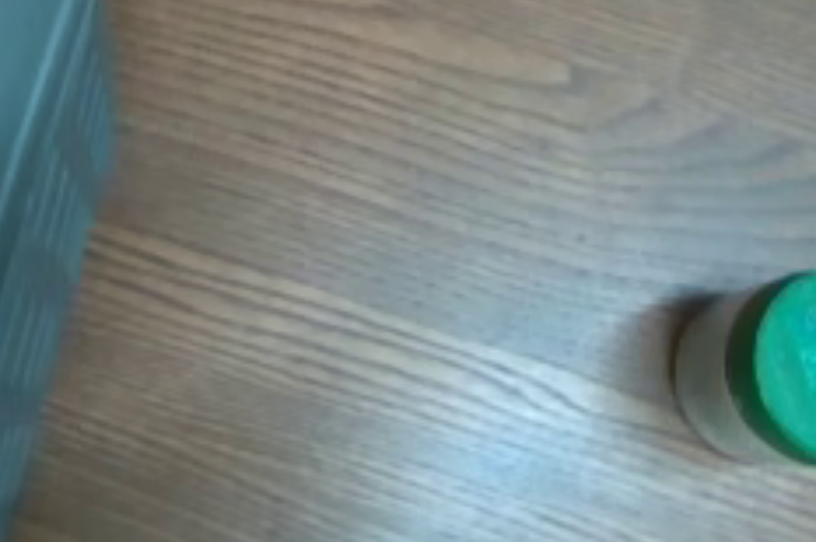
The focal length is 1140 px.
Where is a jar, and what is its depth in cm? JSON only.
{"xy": [810, 372], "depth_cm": 37.2}
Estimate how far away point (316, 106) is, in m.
0.466
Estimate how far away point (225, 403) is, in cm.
43.4
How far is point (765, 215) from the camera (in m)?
0.475
